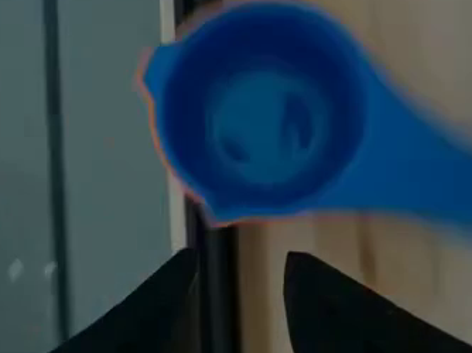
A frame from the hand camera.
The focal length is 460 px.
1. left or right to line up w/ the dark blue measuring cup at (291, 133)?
From what I can see, right.
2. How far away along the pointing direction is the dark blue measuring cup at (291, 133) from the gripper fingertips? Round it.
0.08 metres in the pointing direction.
